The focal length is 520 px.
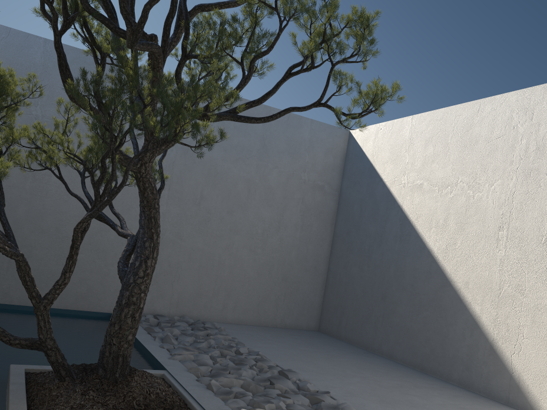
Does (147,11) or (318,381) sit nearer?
(147,11)

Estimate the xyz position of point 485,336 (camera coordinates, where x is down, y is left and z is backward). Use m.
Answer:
(1.17, -1.88, -4.53)

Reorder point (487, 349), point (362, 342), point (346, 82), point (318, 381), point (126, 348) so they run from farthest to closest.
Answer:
1. point (362, 342)
2. point (487, 349)
3. point (318, 381)
4. point (126, 348)
5. point (346, 82)

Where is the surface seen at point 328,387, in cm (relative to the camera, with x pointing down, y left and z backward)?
(139, -42, -386)

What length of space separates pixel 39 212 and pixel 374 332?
3.87m

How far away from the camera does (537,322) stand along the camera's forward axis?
4.13m

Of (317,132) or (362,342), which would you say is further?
(317,132)

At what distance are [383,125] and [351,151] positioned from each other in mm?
675

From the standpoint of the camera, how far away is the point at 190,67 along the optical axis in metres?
3.69

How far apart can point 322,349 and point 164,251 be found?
83.4 inches

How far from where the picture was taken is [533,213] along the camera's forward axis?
4.37 metres

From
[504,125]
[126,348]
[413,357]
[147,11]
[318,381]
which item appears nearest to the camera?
[147,11]

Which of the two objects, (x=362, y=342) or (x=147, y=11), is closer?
(x=147, y=11)

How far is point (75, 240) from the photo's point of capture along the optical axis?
2.64m

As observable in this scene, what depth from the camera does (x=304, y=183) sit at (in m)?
6.83

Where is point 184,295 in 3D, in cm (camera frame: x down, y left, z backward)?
(106, 105, -610)

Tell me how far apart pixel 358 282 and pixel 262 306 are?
1251 millimetres

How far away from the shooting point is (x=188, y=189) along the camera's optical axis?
6144 mm

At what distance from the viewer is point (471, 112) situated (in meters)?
5.22

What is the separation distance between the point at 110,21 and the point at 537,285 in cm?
371

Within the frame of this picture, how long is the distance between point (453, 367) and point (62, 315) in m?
3.97

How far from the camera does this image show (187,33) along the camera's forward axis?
2.60 m

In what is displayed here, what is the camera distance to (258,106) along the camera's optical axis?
6554mm
